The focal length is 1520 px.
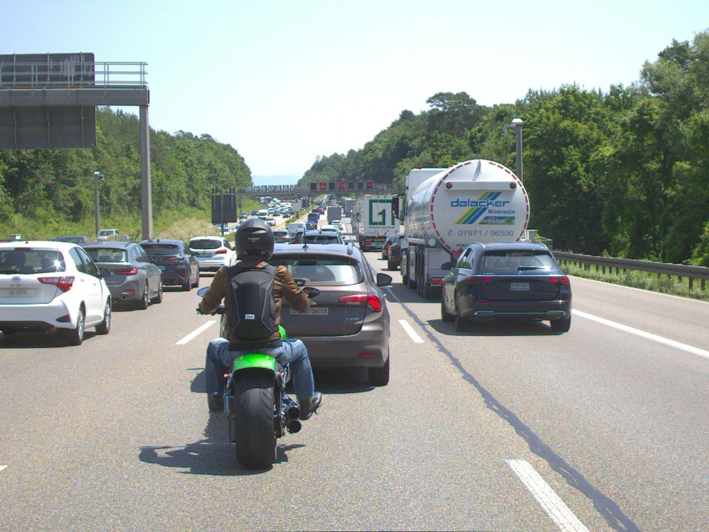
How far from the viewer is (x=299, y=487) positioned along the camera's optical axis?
9.37 meters

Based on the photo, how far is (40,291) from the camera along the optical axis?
21.4 meters

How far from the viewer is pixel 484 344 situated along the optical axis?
21.9 meters

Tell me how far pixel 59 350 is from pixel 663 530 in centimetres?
1380

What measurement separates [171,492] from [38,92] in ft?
184

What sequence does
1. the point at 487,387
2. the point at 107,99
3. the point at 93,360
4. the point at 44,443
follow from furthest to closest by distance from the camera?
the point at 107,99
the point at 93,360
the point at 487,387
the point at 44,443

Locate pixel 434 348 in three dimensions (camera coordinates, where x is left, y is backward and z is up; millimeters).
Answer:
(-1110, -20993, -1133)

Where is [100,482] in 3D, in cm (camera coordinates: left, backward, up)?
(161, -966, -136)

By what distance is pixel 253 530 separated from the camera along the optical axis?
26.5 ft

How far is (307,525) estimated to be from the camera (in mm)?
8191

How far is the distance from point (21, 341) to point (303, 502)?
14371mm

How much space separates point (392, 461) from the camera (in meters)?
10.6

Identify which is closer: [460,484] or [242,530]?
[242,530]

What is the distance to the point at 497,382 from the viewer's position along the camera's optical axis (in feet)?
53.8

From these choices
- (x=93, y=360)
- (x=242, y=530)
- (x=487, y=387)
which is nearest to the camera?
(x=242, y=530)

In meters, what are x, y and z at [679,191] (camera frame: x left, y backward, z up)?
(-16.93, -78.91, 3.86)

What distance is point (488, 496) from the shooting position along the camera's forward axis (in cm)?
903

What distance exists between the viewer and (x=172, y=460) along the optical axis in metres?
10.6

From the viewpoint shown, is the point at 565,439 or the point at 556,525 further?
the point at 565,439

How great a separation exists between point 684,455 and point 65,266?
1283 centimetres

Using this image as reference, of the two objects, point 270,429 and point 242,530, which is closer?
point 242,530

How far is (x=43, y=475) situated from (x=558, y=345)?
44.6ft

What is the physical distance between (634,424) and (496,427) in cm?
121
